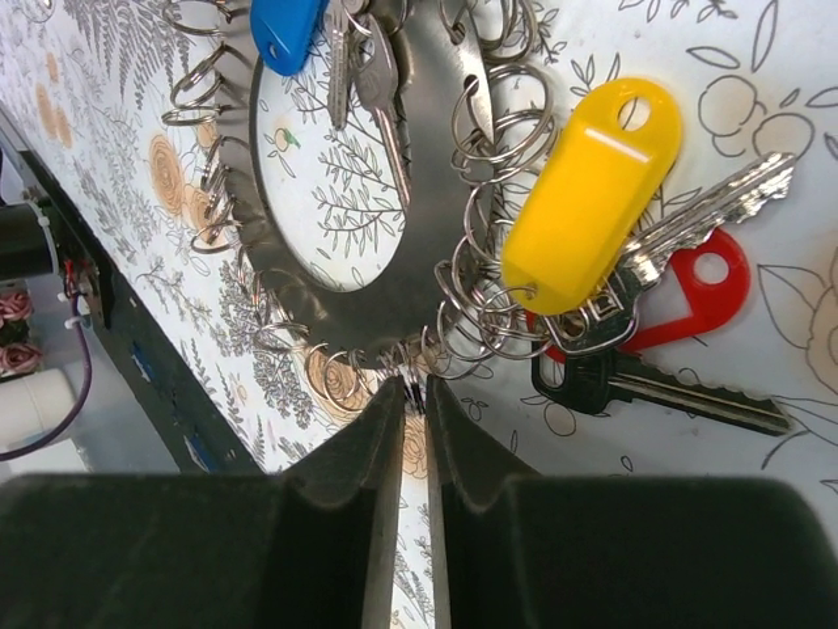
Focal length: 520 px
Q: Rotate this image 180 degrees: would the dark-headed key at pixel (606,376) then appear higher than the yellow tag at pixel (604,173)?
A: yes
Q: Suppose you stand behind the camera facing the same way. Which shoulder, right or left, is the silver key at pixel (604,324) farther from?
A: left
